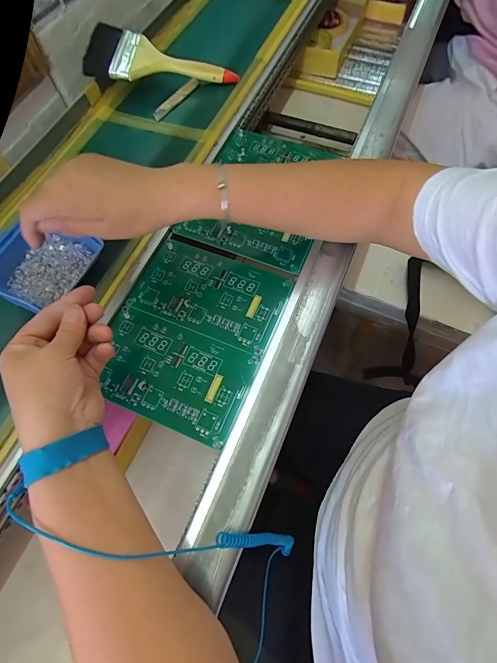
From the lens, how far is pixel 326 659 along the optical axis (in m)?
0.375

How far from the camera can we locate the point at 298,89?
77.7 cm

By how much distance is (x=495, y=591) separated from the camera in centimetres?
18.9

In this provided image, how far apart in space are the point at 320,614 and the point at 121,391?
1.066ft

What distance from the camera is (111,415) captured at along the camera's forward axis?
1.349 ft

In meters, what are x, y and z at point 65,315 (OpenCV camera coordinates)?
(-0.158, -0.014, 0.309)

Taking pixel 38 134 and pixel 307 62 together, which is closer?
pixel 38 134

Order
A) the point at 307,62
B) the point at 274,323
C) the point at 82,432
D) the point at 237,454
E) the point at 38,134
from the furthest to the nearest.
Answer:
the point at 307,62 > the point at 38,134 > the point at 274,323 > the point at 237,454 > the point at 82,432

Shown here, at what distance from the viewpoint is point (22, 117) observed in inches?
21.71

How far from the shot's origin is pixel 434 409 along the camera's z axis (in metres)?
0.311

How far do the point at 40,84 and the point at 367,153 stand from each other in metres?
0.516

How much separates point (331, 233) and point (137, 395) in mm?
265

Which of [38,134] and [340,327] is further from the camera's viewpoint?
[340,327]

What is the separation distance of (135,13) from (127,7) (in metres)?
0.033

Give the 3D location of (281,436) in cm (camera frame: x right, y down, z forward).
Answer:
(3.1, 9.9, 33.8)

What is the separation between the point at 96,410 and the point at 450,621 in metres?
0.261

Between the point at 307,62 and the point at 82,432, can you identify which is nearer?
the point at 82,432

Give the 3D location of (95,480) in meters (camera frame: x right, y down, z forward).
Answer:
(-0.106, 0.103, 0.247)

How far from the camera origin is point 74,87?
2.015 feet

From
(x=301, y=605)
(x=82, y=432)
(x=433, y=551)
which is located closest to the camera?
(x=433, y=551)

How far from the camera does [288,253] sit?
43.7 centimetres

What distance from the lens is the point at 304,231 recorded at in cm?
38.4

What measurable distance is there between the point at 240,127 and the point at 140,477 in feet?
1.709
